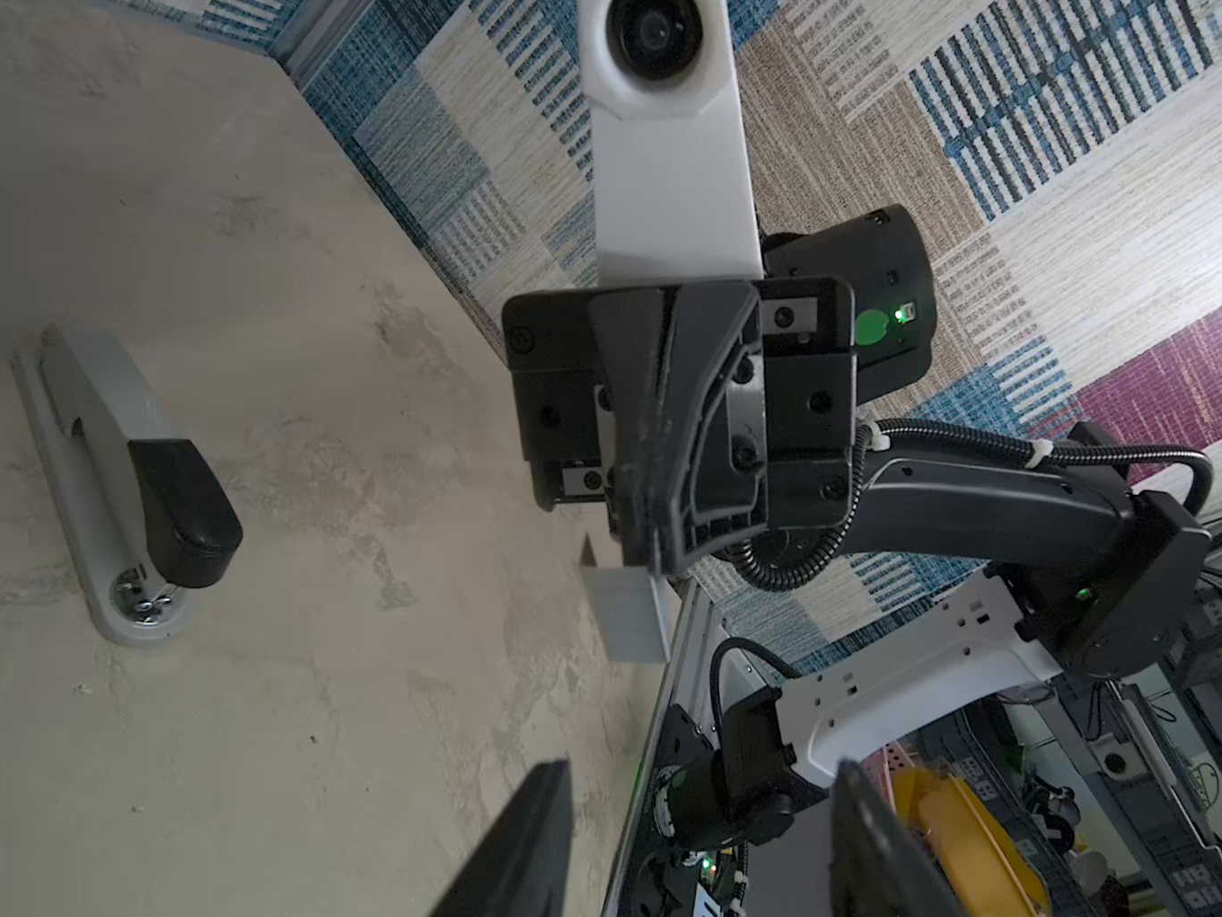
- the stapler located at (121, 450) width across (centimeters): 7.1
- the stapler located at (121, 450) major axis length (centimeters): 14.5
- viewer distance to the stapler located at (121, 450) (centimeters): 27.5
